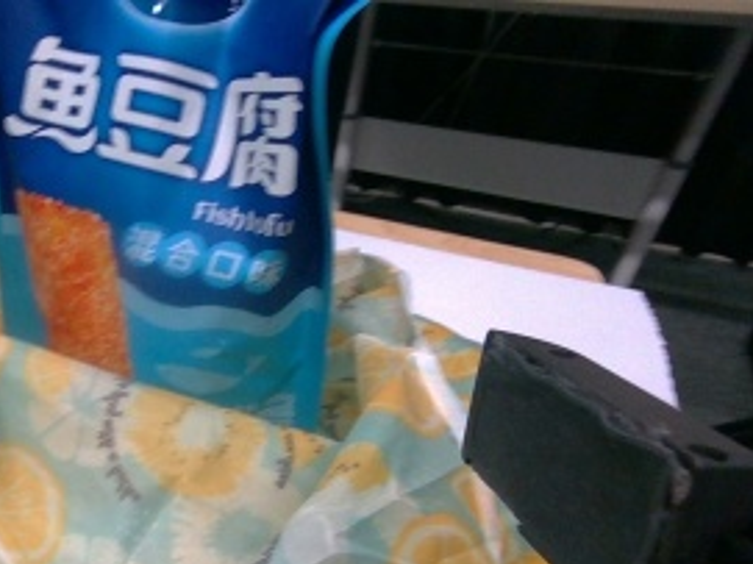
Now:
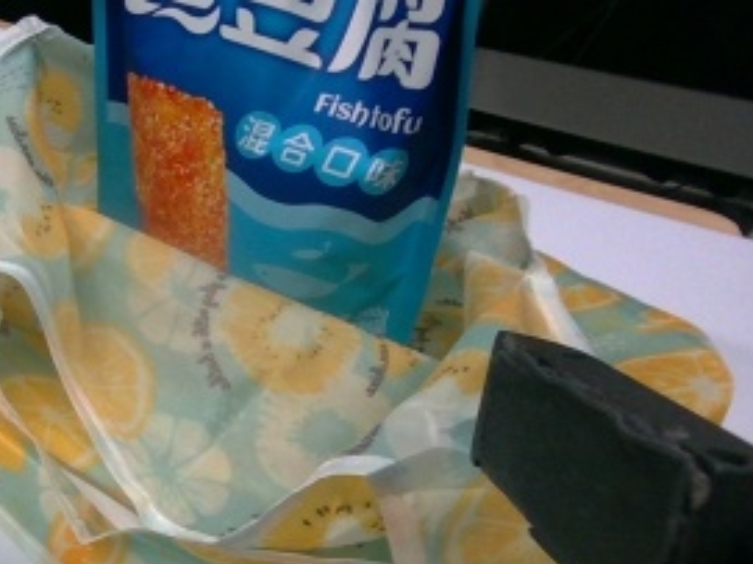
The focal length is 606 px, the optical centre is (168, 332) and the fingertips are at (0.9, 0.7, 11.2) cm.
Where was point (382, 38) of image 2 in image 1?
[247, 151]
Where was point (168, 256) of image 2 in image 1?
[67, 370]
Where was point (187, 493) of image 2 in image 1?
out of view
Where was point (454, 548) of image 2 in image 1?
out of view
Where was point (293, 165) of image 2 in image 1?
[179, 270]
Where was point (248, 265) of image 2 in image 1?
[151, 366]
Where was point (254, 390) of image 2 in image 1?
[164, 498]
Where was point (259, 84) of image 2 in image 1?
[140, 196]
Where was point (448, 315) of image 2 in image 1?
[351, 391]
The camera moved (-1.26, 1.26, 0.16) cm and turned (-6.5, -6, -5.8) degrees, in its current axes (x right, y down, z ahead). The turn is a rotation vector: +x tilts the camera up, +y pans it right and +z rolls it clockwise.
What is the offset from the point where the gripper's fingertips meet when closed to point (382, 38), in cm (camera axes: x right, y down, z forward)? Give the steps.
Match in image 1: (247, 151)
Lens distortion: small
With the camera's turn undone = (247, 151) rotated by (6.5, 6, 5.8) degrees = (340, 81)
Disparity in y = 81 − 38 = 43 px
Pixels from centre = 81 − 332 = -251 px
Depth = (focal length × move down − pixels from centre × move ahead) / disparity = (606 × 1.26 − (-251) × 0.16) / 43 = (763.56 − (-40.16)) / 43 = 803.72 / 43 = 18.7 cm
Right of the camera ≈ 6.7 cm
Down from the camera ≈ -9.2 cm
Offset = (right, down, depth) − fingertips = (6.7, -9.2, 18.7) − (0.9, 0.7, 11.2) = (5.8, -9.9, 7.5) cm
Is that point where the fingertips would close? no
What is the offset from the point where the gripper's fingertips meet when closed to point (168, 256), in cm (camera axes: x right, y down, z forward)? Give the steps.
Match in image 1: (67, 370)
Lens distortion: small
With the camera's turn undone = (67, 370) rotated by (6.5, 6, 5.8) degrees = (131, 294)
Disparity in y = 294 − 256 = 38 px
Pixels from centre = 294 − 332 = -38 px
Depth = (focal length × move down − pixels from centre × move ahead) / disparity = (606 × 1.26 − (-38) × 0.16) / 38 = (763.56 − (-6.08)) / 38 = 769.64 / 38 = 20.3 cm
Right of the camera = (x − centre x) × depth / focal length = (168 − 168) × 20.3 / 606 = 0.0 cm
Down from the camera = (y − centre y) × depth / focal length = (256 − 332) × 20.3 / 606 = -2.5 cm
Offset = (right, down, depth) − fingertips = (0.0, -2.5, 20.3) − (0.9, 0.7, 11.2) = (-0.9, -3.2, 9.1) cm
Is that point where the fingertips would close? no
